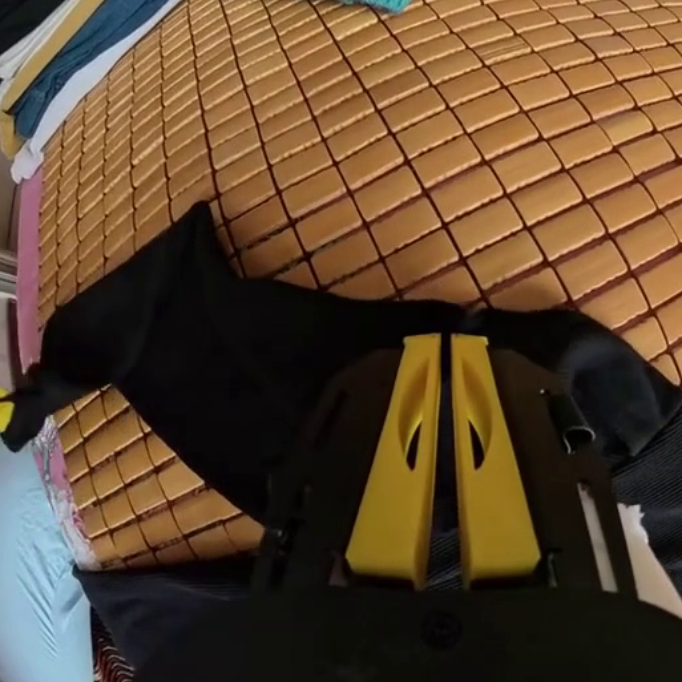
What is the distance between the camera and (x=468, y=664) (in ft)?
0.12

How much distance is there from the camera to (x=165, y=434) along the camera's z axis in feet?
0.73

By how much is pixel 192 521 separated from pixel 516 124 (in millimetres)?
305

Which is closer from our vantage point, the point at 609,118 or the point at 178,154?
the point at 609,118

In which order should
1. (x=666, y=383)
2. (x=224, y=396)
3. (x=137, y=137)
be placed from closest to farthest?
(x=666, y=383)
(x=224, y=396)
(x=137, y=137)

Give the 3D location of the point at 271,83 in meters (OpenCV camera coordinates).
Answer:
(-0.063, -0.189, 0.243)

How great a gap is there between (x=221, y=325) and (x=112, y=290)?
0.11m

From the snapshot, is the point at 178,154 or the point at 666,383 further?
the point at 178,154

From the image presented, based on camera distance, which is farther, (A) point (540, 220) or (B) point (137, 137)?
(B) point (137, 137)

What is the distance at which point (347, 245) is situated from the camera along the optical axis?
196 millimetres

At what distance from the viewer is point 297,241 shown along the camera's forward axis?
208 millimetres

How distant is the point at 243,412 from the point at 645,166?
26.3 cm

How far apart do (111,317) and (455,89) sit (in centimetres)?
27.1

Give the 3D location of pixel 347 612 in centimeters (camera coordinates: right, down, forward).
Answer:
(-0.1, 4.0, 4.8)

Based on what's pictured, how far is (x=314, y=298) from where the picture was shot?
0.19 m

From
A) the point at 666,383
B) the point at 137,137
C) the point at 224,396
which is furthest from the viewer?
the point at 137,137

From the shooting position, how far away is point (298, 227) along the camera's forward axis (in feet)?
0.69

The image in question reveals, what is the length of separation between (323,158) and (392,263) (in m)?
0.08

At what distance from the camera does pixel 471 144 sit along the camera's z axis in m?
0.18

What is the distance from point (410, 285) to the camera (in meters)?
0.18

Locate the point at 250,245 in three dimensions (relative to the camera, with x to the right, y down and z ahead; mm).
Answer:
(-55, -56, 219)

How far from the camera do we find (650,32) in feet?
0.48
